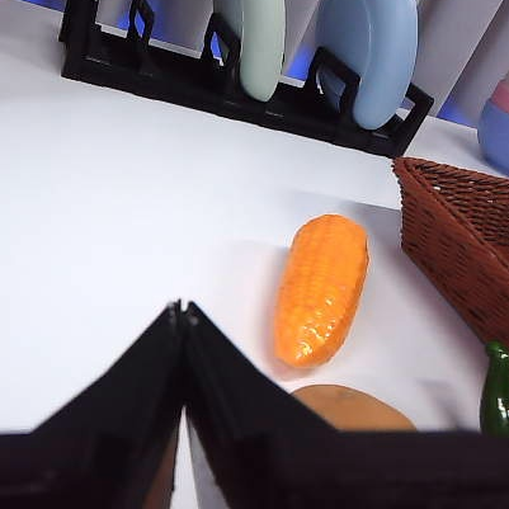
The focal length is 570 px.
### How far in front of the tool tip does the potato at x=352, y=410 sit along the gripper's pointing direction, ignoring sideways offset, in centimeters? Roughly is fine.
6 cm

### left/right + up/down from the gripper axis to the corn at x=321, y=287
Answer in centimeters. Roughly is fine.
Right by 7 cm and down by 8 cm

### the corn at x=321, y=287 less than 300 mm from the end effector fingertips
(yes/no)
Yes

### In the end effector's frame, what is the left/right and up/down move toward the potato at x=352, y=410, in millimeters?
Right by 63 mm and down by 74 mm

